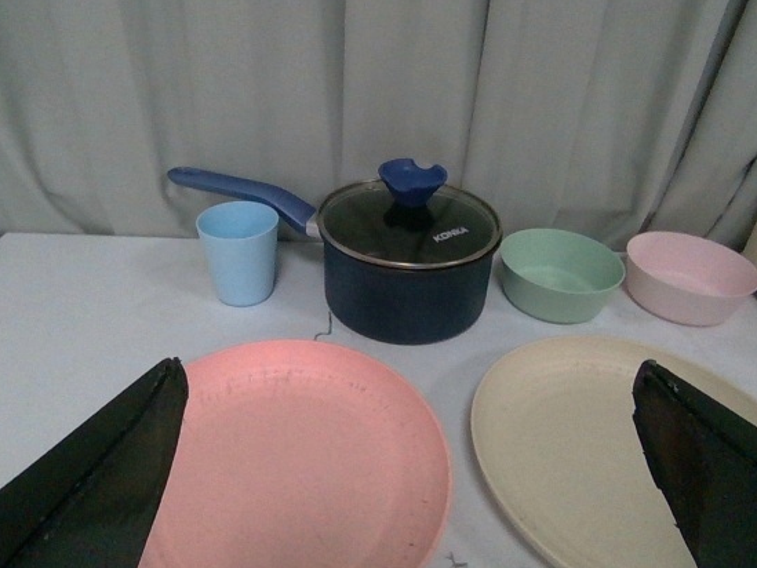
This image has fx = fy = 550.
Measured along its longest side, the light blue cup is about 4.1 inches.
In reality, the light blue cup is 2.5 inches wide.
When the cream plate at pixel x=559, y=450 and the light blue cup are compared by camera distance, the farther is the light blue cup.
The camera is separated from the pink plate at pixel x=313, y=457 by 15.4 inches.
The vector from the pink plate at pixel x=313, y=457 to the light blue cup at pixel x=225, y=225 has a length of 10.0 inches.
